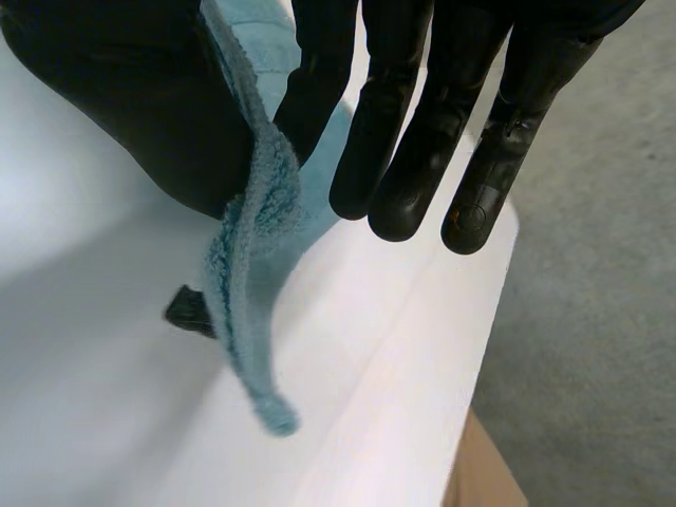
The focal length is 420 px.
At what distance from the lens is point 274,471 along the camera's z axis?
26.1 cm

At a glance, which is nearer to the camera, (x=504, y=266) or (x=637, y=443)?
(x=504, y=266)

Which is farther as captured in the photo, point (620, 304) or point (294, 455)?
point (620, 304)

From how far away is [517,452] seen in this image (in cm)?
109.0

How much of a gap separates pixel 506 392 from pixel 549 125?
64.2 cm

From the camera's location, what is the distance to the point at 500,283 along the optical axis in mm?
582

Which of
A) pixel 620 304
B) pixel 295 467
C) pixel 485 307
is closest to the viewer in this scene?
pixel 295 467

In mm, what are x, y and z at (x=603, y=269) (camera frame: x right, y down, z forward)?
(479, 35, 733)

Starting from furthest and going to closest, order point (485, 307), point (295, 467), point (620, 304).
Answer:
point (620, 304) > point (485, 307) > point (295, 467)

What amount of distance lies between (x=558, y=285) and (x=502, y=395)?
1.185ft

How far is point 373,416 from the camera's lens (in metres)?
0.33

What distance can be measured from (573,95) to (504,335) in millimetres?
510

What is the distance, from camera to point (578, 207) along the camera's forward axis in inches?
27.78

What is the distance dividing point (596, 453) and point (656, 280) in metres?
0.50

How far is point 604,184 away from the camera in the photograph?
2.196 ft

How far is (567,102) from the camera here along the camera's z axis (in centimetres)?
63.9

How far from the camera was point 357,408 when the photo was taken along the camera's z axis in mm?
318

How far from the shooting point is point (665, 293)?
70.0 cm

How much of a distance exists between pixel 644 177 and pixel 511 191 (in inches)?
7.69

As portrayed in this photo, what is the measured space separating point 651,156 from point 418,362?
1.718 feet

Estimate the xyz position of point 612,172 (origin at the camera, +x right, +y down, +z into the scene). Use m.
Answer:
(0.442, -0.123, 0.656)

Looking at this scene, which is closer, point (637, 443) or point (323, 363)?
point (323, 363)

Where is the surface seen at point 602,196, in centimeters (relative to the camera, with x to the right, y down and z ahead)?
(44.2, -8.7, 68.0)
